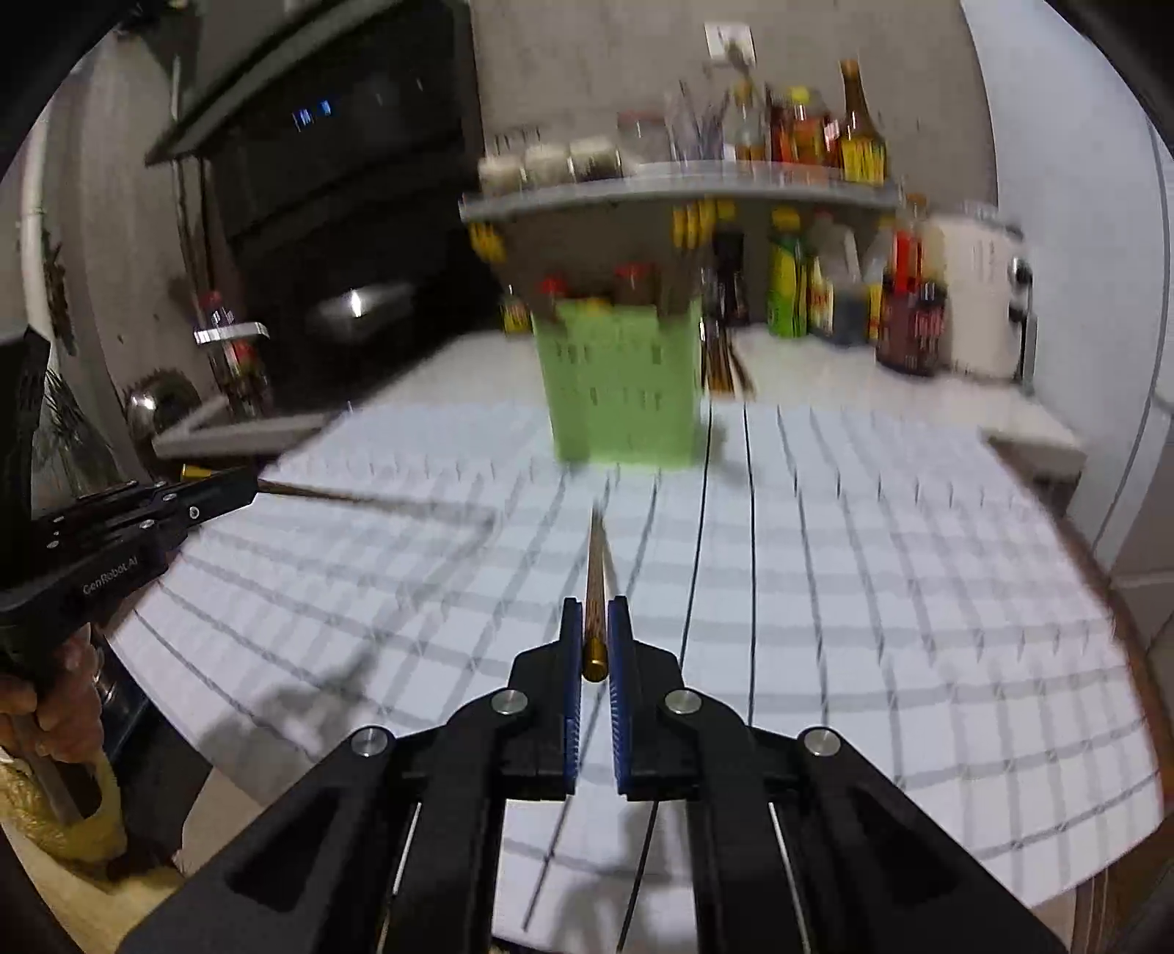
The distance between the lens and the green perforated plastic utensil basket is 0.38 m.
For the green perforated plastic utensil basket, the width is 0.14 m.
